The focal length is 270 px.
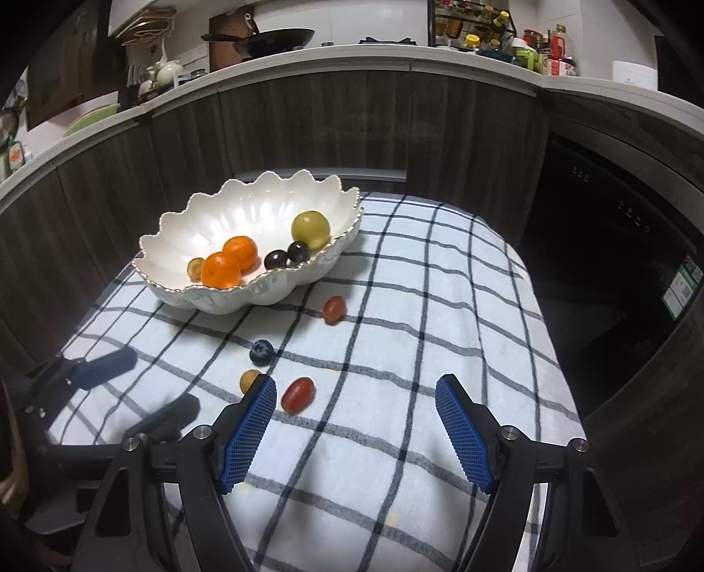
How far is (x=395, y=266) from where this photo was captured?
30.5cm

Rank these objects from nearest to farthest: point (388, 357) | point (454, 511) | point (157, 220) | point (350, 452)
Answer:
point (454, 511)
point (350, 452)
point (388, 357)
point (157, 220)

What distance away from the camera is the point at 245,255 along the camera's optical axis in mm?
281

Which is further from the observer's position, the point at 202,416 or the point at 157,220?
the point at 157,220

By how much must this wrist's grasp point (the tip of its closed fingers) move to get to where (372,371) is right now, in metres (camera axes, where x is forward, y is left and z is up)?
(0.080, -0.012, -0.016)

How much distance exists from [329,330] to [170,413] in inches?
6.41

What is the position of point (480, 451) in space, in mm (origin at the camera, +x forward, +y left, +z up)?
(66, -37, -43)

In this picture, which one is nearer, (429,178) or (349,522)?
(349,522)

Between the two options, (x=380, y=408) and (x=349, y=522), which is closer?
(x=349, y=522)

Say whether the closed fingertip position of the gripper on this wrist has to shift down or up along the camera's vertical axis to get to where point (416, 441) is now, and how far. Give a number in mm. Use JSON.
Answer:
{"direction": "down", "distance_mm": 55}

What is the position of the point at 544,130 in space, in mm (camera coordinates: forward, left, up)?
(493, -522, 479)

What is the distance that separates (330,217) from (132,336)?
0.293 m

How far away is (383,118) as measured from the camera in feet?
2.003

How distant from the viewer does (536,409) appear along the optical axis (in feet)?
0.539

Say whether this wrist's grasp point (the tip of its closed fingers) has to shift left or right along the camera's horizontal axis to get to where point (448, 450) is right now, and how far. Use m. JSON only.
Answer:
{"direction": "right", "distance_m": 0.060}

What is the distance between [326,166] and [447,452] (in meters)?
0.799

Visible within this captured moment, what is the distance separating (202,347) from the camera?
0.229 m

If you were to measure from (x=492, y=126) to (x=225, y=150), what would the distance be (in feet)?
2.727

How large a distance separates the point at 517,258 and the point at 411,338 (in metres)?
0.220

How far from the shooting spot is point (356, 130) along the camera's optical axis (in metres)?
0.648

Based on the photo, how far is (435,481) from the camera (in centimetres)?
14.0

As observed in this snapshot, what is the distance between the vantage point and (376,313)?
0.254 m

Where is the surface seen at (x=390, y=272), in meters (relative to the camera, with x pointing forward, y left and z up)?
(0.300, -0.039, 0.036)

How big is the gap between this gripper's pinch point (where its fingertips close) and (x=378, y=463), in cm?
7.3

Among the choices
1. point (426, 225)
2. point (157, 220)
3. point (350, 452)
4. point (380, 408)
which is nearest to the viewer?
point (350, 452)

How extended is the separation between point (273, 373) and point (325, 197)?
0.838 ft

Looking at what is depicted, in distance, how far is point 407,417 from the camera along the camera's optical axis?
0.581ft
